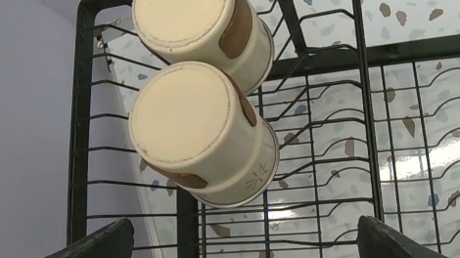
Is the cream cup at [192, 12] farther left than the robot hand? (yes/no)

Yes.

Against the cream cup, is the dish rack at [439, 137] farther from or nearer to the camera? Reply farther or closer.

farther

Seen from the wrist camera, is moving the dish rack at [439, 137] toward the cream cup a move to the right or to the left?

left

